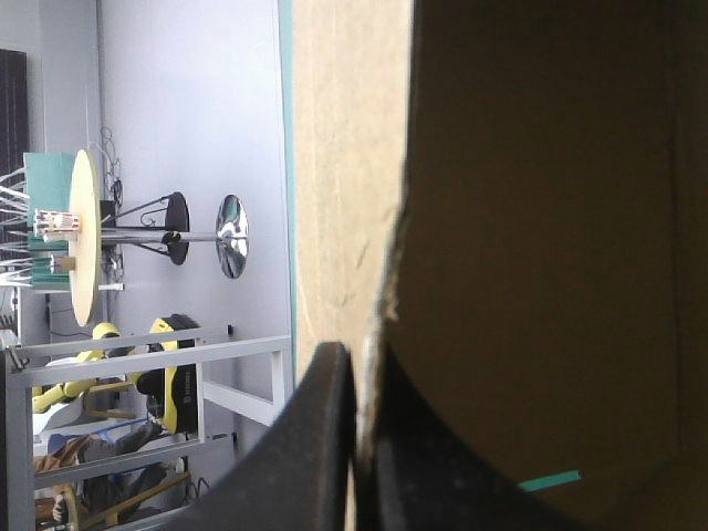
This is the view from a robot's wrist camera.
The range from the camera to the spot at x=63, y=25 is 585 cm.
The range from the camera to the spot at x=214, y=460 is 437 cm.
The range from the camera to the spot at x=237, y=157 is 418 cm.
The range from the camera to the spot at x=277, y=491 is 7 cm.
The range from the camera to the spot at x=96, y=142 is 598 cm.
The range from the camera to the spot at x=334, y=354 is 11 cm.
